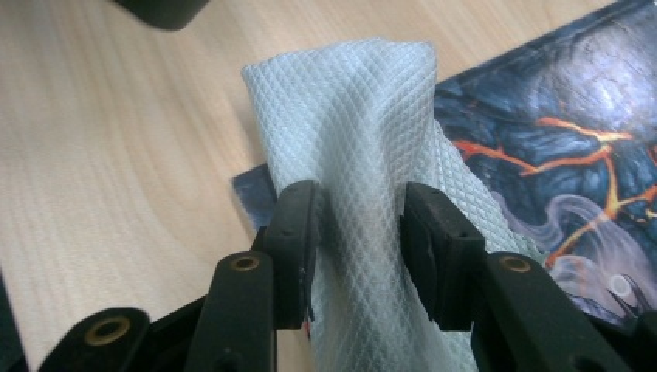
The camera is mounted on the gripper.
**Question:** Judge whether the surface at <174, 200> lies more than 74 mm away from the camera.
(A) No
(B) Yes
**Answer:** (B)

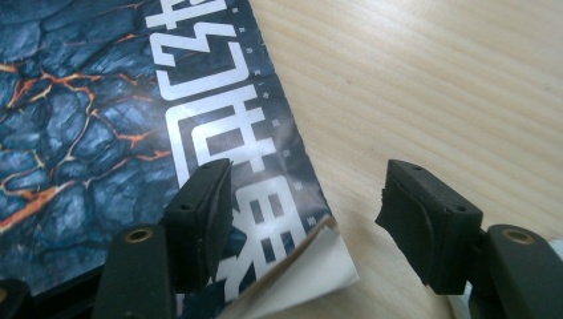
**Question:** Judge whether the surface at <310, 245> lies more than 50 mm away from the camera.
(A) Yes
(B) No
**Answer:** (A)

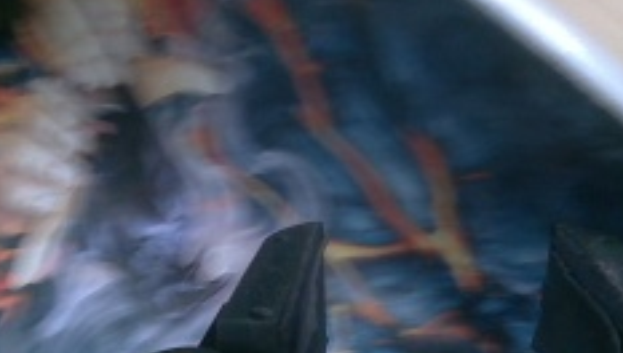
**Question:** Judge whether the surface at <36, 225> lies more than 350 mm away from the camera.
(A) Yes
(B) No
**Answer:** (B)

